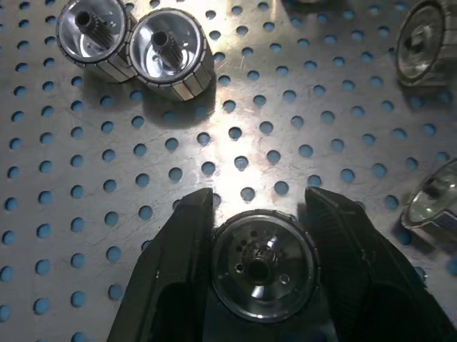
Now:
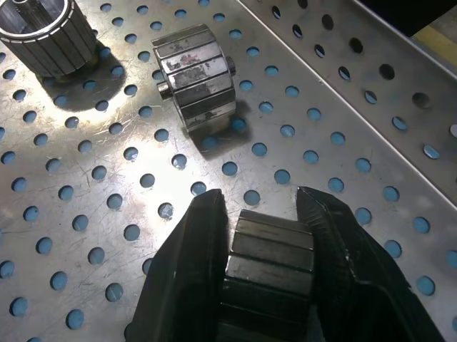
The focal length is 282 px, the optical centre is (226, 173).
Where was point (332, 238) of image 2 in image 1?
on the gripper
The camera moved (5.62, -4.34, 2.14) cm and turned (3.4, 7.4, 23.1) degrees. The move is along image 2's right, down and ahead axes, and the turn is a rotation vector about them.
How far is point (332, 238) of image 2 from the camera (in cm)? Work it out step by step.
Same point in image 1: it moves with the camera, so can't triangulate
Estimated depth ≈ 7.0 cm
